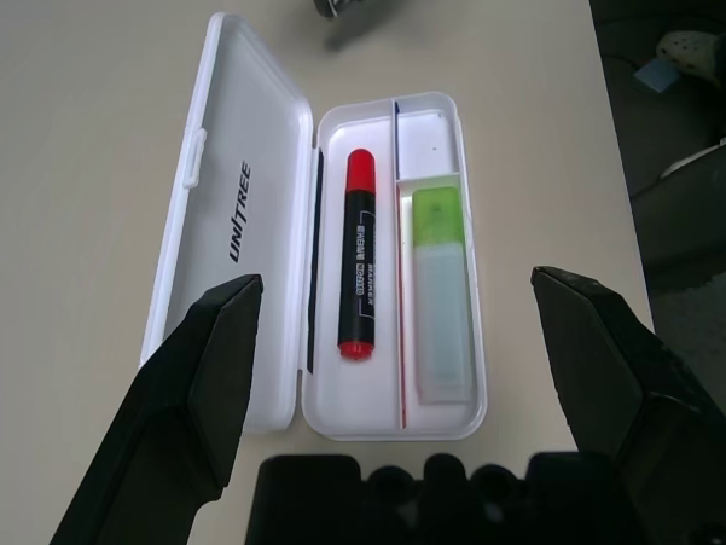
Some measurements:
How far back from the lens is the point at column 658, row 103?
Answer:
It's roughly 1.080 metres from the lens.
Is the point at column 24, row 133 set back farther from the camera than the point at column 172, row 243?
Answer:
Yes
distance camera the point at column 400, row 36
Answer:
It's 0.334 metres away.
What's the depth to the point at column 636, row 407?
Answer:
About 0.079 metres from the camera.
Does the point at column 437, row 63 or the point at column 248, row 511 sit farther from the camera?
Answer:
That's the point at column 437, row 63.
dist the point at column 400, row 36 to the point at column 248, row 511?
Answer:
Somewhere around 0.309 metres.
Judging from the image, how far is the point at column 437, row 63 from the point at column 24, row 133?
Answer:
roughly 0.319 metres
